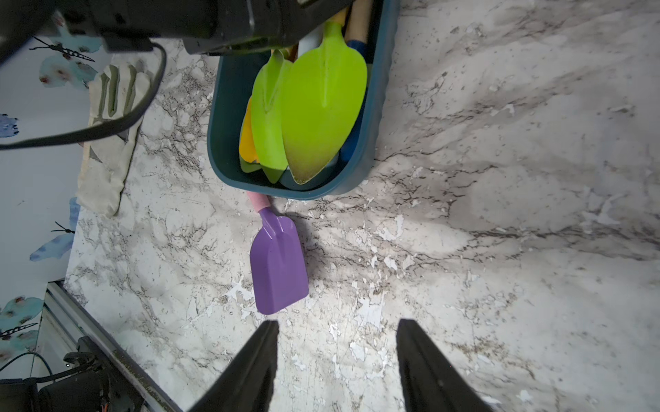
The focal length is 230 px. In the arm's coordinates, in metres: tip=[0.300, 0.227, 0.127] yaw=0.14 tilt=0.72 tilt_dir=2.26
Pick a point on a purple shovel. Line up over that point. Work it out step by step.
Purple shovel: pixel (280, 282)
Where the gripper would land: (389, 284)
Error right in the image ~ -0.109 m
Error up in the image ~ -0.006 m
Image right, in the arm's axes = (cos(yaw), sin(yaw)) = (cos(0.14), sin(0.14)) = (0.990, 0.140)
Image up, in the arm's axes = (-sin(yaw), cos(yaw)) = (-0.140, 0.990)
Move = error right * image right + error up * image up = -0.109 * (0.990, 0.140) + (-0.006) * (-0.140, 0.990) = (-0.107, -0.021) m
Goal = tip + move = (0.300, 0.227) + (-0.107, -0.021) = (0.193, 0.206) m
Length of the move = sqrt((-0.107)**2 + (-0.021)**2) = 0.109 m
Lined up before moving (within 0.02 m)? 0.109 >= 0.02, so no
